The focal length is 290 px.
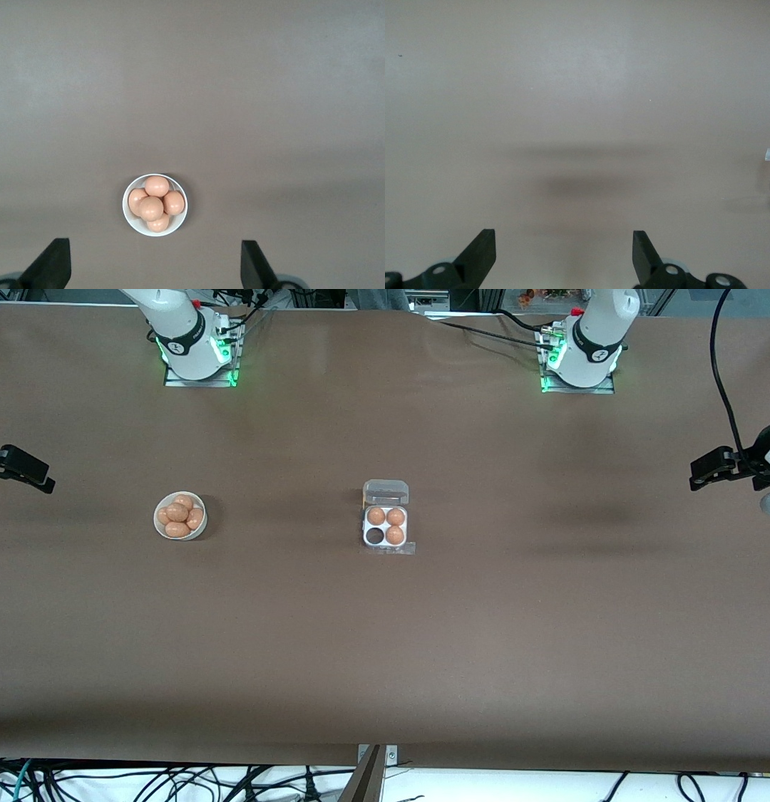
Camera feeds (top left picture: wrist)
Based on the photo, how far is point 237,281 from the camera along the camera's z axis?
60.1 cm

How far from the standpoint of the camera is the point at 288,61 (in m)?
0.538

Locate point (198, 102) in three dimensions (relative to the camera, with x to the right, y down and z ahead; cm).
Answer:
(1.1, -7.8, 54.6)

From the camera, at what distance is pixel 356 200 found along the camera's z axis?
0.581 meters

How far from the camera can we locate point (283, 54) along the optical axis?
53.6 centimetres

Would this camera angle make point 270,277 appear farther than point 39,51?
No

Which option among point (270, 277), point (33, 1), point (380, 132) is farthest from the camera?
point (380, 132)

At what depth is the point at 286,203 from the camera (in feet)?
1.900

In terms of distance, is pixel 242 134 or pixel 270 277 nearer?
pixel 270 277

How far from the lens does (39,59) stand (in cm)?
52.7

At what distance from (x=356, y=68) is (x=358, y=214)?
0.279 metres

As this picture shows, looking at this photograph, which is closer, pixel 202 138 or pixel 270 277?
pixel 270 277

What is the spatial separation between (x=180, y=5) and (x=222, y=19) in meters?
0.079

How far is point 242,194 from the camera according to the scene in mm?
575

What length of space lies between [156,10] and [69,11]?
0.527 feet

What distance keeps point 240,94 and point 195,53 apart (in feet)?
0.371

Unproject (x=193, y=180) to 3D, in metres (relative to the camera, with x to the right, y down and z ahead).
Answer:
(0.001, 0.071, 0.569)

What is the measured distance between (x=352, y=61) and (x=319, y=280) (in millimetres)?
433

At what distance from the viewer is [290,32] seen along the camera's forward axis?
1.742 ft

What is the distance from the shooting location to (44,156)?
0.556 m

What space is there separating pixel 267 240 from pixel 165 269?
215 millimetres

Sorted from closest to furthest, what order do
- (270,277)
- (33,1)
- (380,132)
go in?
1. (270,277)
2. (33,1)
3. (380,132)

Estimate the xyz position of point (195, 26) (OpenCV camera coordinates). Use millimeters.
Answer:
(5, -214, 525)
